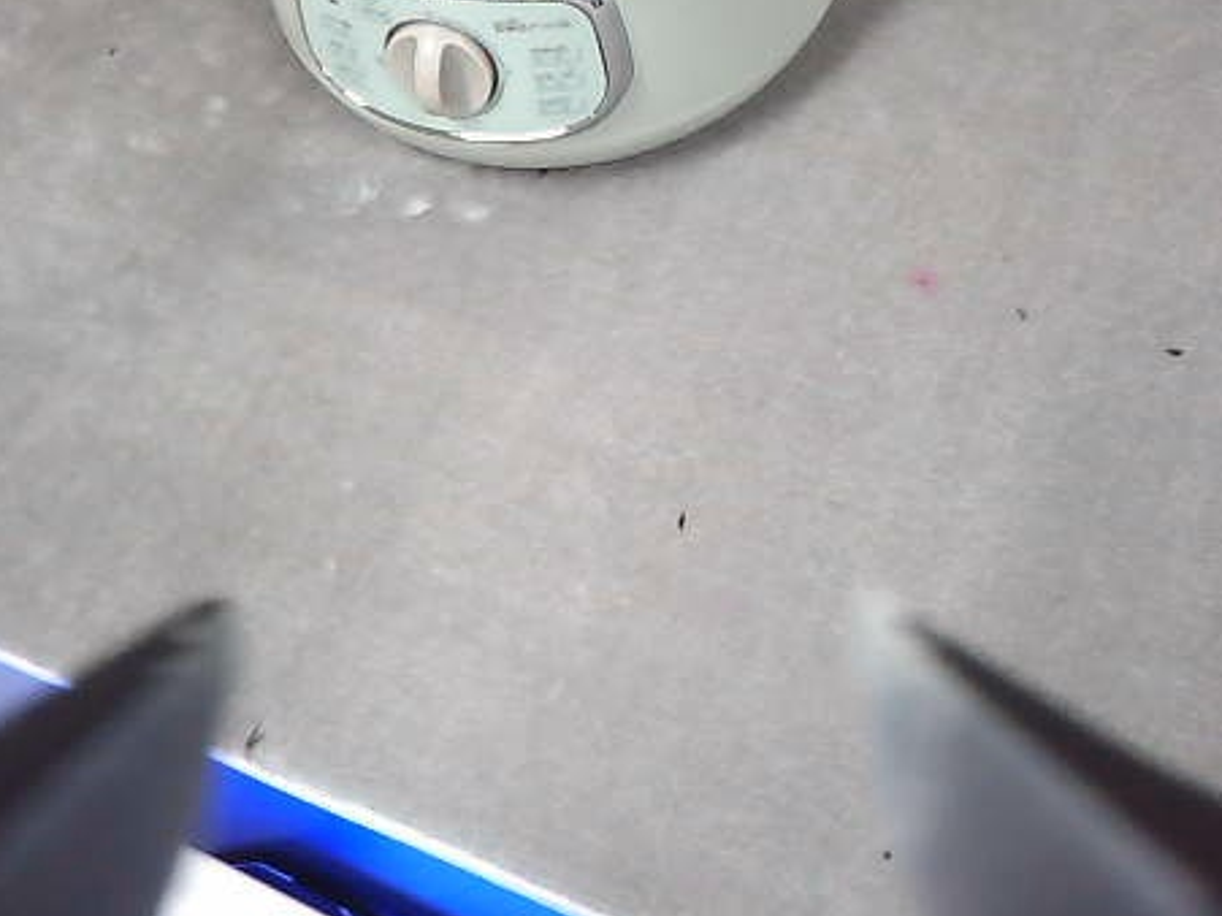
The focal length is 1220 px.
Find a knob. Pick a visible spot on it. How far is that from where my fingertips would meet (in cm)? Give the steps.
Where the fingertips would meet: pixel (568, 627), depth ~ 13.4 cm
Knob: pixel (443, 69), depth ~ 41.9 cm
Forward = object depth - fingertip depth = 41.9 - 13.4 = 28.5 cm
Right of the fingertips ~ -4.3 cm
Down from the fingertips ~ -13.7 cm
Total distance = sqrt(forward**2 + right**2 + down**2) = sqrt(28.5**2 + (-4.3)**2 + (-13.7)**2) = 31.9 cm
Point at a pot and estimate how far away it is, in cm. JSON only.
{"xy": [581, 31], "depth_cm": 40.8}
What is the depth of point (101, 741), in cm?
9.4
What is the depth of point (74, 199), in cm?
52.1
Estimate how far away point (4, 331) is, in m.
0.49
